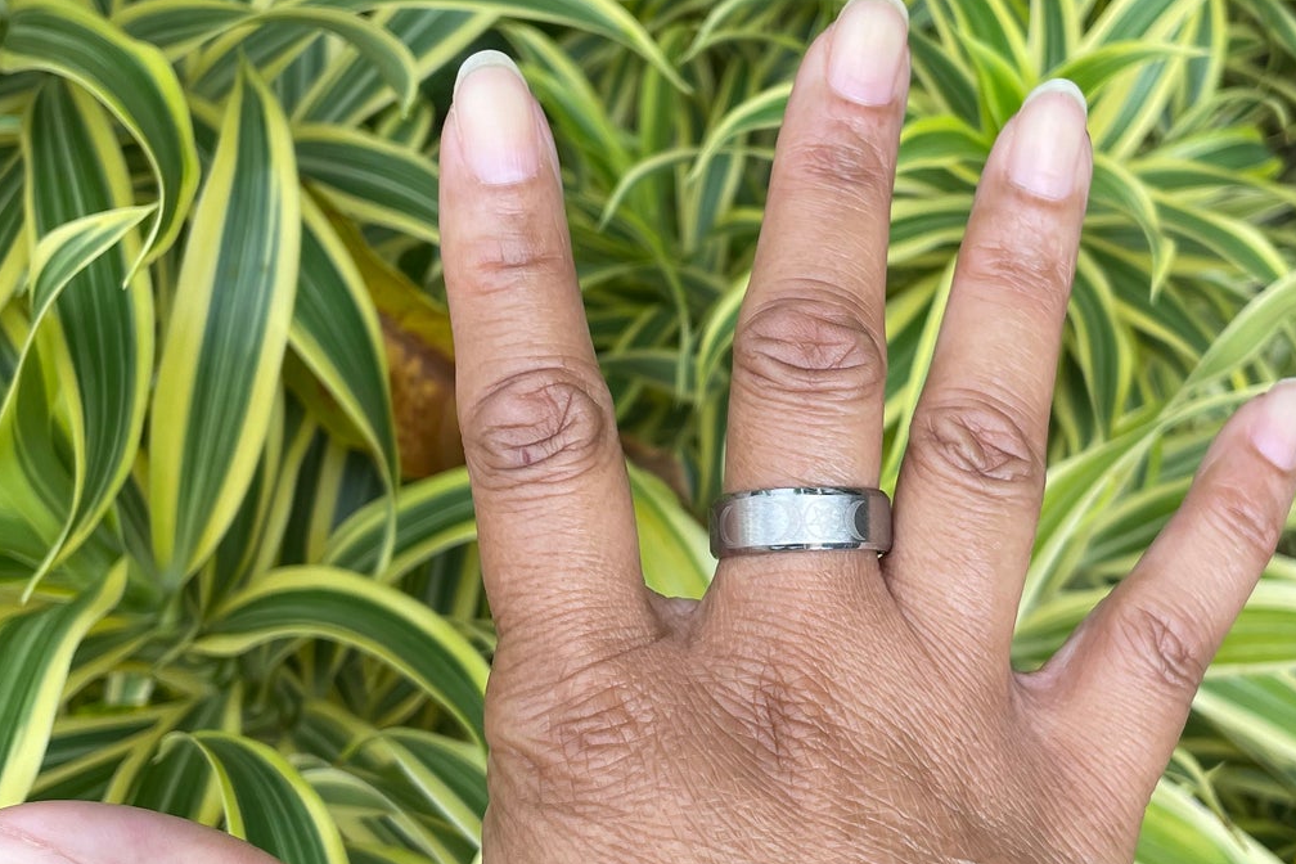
### How long do you think the polished metal ring at (801, 521) is, in cm? Roughly is fine.
2 centimetres

### The yellow and green striped leaf at (226, 332) or the polished metal ring at (801, 521), which one's closer?
the polished metal ring

### I'm wondering how far the yellow and green striped leaf at (226, 332) is from the polished metal ring at (801, 521). Measure in cm. Roughly is fine.
10 centimetres

